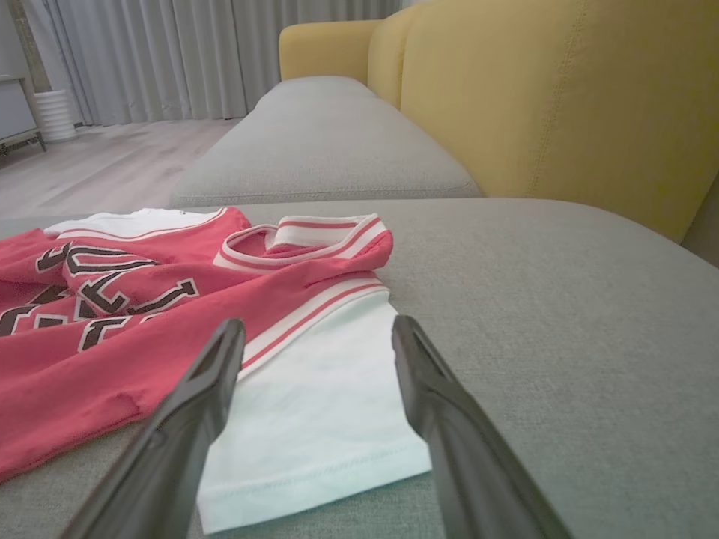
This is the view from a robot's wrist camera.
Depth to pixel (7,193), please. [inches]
65.1 in
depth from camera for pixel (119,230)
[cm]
33.9 cm
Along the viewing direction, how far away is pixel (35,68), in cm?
255.2 cm
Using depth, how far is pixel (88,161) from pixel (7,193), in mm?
589 mm
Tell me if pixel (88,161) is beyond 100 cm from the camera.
yes
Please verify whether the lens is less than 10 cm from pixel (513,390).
no
